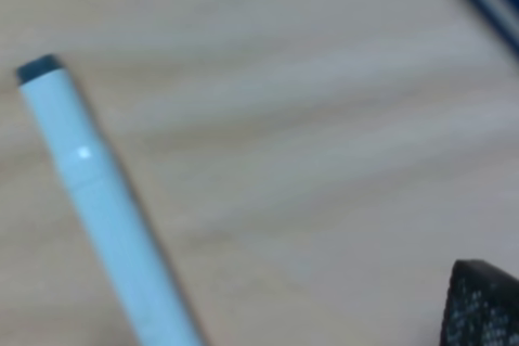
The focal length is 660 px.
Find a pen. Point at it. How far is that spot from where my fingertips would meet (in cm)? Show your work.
Where the fingertips would meet: at (188, 310), depth ≈ 12.0 cm
Pen: at (173, 345), depth ≈ 18.8 cm
Ahead = object depth − fingertip depth = 18.8 − 12.0 = 6.8 cm
Right of the fingertips ≈ -0.3 cm
Down from the fingertips ≈ 2.7 cm
Distance = √(ahead² + right² + down²) = √(6.8² + (-0.3)² + 2.7²) = 7.3 cm
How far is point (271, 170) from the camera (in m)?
0.197
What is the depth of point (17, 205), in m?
0.200
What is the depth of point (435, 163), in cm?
19.5
